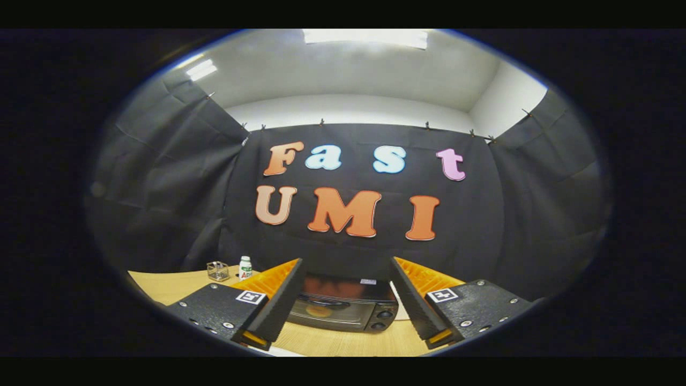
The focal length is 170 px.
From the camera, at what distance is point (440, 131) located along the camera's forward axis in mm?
999

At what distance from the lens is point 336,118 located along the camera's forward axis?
5.225ft

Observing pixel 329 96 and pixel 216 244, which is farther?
pixel 329 96

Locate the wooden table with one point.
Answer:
(171, 284)

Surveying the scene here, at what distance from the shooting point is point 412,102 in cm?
164.4

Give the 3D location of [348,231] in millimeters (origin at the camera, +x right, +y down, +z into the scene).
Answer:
(3, 211, 879)

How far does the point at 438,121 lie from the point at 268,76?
6.847 feet

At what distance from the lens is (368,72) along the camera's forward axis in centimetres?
136.4

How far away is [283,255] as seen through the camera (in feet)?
2.92

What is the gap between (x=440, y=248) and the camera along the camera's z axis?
0.79 m

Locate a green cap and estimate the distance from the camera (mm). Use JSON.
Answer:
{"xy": [245, 267], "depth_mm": 593}

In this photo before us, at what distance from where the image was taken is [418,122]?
5.085 feet

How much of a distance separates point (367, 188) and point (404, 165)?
0.28m

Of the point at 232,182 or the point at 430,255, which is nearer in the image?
the point at 430,255

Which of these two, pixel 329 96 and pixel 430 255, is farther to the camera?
pixel 329 96

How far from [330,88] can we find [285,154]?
50.09 inches

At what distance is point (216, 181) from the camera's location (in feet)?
3.30

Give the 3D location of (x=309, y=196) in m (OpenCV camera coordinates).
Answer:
(-0.220, 0.001, 0.972)

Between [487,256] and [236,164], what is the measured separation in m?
1.91

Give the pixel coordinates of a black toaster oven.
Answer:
(343, 308)

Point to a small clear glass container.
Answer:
(217, 271)
